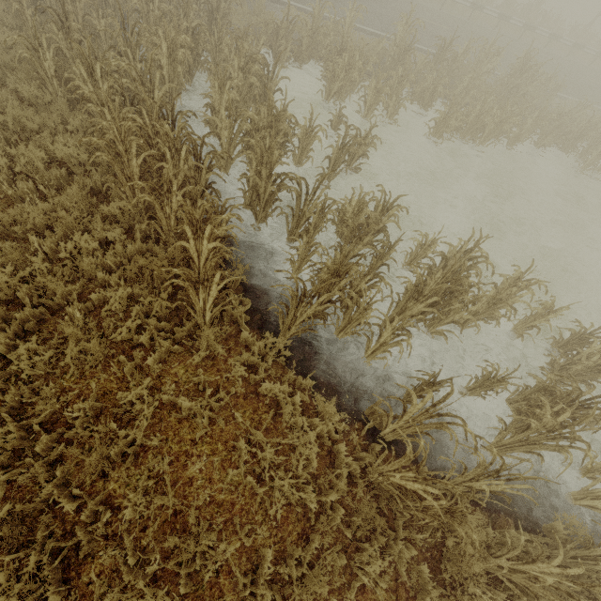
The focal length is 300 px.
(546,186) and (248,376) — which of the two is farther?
(546,186)

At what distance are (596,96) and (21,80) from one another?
26.2 metres

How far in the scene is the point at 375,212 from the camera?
6.20 meters

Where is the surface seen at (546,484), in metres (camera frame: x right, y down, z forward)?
(4.38, 3.28, 5.36)

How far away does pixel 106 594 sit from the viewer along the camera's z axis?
3.06 meters

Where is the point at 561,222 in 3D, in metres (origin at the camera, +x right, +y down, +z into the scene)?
(9.59, -2.89, 11.06)

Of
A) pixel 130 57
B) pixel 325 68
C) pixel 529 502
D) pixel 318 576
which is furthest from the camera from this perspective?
pixel 325 68

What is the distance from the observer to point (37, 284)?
428cm

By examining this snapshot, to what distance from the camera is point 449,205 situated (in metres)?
9.80

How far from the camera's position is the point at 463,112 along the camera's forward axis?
34.1ft

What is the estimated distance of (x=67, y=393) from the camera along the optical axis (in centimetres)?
412

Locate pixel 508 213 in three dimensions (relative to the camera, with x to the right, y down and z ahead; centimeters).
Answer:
(723, -302, 1045)

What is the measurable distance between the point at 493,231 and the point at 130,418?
1090 cm

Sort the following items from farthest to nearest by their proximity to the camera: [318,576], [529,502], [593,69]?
1. [593,69]
2. [529,502]
3. [318,576]

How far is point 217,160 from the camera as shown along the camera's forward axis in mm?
6812

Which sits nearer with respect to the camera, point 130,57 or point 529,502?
point 529,502

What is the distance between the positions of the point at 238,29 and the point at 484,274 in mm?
9845

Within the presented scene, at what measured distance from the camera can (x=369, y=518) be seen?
4074 mm

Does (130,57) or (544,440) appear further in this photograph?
(130,57)

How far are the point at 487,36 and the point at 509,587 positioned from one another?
25.1 metres

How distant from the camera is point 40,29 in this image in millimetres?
7207

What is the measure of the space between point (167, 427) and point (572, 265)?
41.0ft

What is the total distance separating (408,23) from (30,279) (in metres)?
14.1
